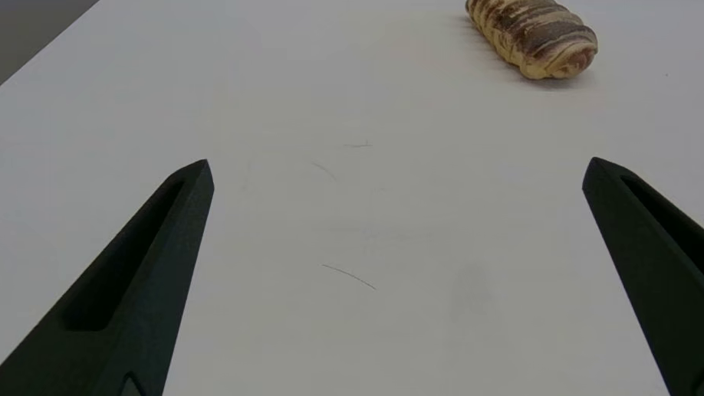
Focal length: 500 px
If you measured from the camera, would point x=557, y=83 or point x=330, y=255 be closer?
Point x=330, y=255.
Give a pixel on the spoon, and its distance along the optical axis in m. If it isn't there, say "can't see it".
can't see it
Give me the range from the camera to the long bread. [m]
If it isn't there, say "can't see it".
About 0.394 m.
